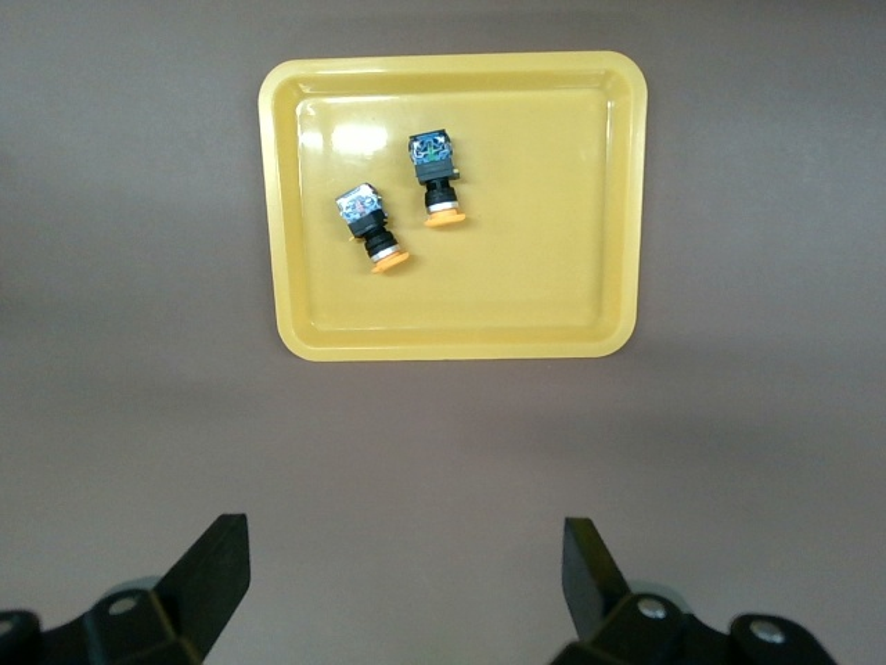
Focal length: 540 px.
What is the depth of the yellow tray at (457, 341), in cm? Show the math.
Actual size ≈ 33.6 cm
Opposite edges: (268, 209), (643, 204)
Size in the image = √((643 - 268)² + (209 - 204)²) = 375 px
Distance from the camera = focal length · actual size / size in the image = 540 · 33.6 / 375 = 48.4 cm
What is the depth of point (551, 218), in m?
0.501
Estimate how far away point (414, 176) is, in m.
0.495
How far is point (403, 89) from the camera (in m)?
0.475
